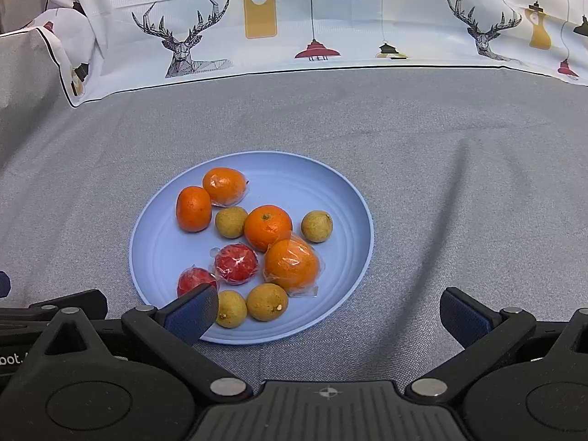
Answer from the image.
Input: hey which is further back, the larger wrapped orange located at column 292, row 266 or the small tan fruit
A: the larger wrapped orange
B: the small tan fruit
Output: B: the small tan fruit
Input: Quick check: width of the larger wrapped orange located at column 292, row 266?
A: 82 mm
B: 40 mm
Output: B: 40 mm
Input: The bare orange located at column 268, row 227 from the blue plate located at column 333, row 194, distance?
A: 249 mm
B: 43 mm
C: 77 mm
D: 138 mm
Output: C: 77 mm
